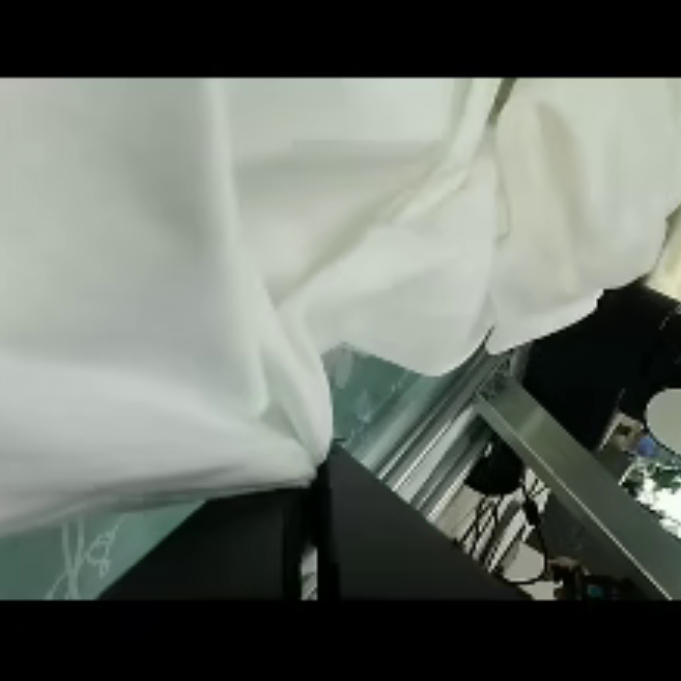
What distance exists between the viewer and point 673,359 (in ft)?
1.696

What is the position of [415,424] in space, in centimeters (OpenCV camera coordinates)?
(4.6, 5.2, 46.7)

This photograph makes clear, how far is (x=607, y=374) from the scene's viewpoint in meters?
0.543

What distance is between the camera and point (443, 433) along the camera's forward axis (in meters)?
0.512

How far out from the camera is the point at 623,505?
18.56 inches

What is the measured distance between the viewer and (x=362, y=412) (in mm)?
387

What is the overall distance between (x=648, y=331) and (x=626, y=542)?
0.508 feet

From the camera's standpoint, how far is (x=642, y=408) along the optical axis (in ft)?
1.740

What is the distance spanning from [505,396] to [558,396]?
0.061 meters

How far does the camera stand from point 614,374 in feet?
1.772

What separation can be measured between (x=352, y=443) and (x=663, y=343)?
0.257 metres

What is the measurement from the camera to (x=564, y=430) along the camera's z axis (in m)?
0.513

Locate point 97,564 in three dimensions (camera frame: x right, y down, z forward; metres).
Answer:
(-0.083, 0.077, 0.252)

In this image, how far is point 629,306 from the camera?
539 millimetres

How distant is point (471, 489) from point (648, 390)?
0.656 ft

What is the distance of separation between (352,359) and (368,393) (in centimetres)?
4.1

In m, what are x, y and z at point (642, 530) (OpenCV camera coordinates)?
(0.184, 0.116, 0.459)

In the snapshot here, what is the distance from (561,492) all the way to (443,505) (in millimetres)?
161
